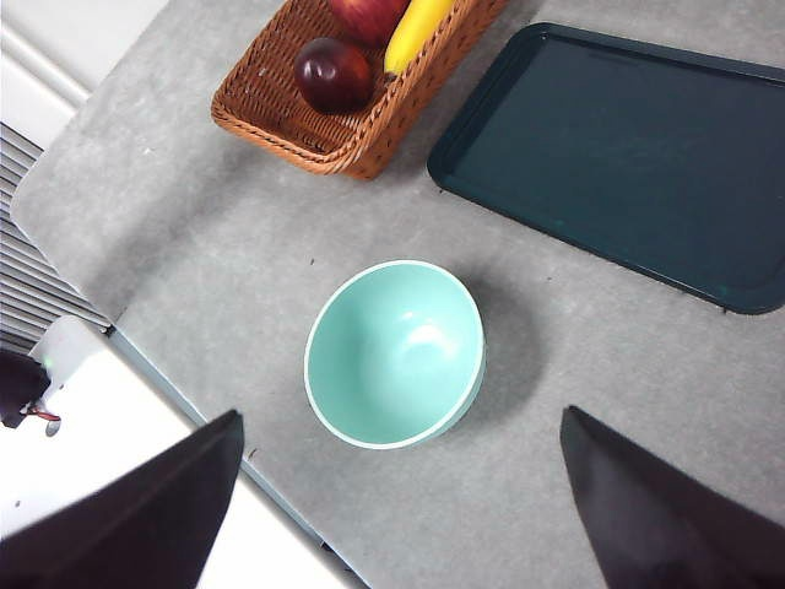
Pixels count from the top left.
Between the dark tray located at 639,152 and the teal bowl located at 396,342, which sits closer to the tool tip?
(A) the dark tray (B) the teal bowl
B
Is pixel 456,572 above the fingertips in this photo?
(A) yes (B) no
B
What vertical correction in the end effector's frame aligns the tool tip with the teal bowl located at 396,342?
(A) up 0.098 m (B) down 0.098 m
B
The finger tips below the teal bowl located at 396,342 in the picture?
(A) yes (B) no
A
